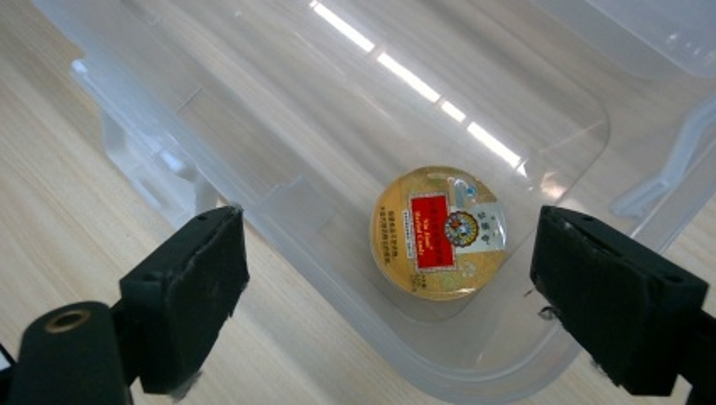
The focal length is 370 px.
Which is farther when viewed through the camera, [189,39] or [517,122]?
[189,39]

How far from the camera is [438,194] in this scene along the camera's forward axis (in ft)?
0.615

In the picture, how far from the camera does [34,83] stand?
0.804 ft

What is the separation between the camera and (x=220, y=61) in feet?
0.783

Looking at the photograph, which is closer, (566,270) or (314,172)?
(566,270)

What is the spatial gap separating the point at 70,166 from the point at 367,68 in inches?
7.93

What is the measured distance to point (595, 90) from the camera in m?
0.223

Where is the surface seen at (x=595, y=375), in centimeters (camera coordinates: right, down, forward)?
(13.0, 9.4, 19.8)

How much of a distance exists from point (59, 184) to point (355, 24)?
0.217 metres

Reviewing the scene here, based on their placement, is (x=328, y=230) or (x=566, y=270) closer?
(x=566, y=270)

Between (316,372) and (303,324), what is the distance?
2.7 cm

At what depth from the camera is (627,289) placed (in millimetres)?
66

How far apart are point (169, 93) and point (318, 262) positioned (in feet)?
0.482

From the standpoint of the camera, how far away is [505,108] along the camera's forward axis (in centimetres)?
22.4

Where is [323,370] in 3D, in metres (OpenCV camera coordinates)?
(-0.019, 0.094, 0.206)

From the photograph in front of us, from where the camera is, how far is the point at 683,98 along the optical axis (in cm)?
21.9

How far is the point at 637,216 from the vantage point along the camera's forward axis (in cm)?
21.0

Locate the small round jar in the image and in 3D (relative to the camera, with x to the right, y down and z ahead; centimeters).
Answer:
(441, 232), at (4.3, 1.4, 18.3)

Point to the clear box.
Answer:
(277,108)
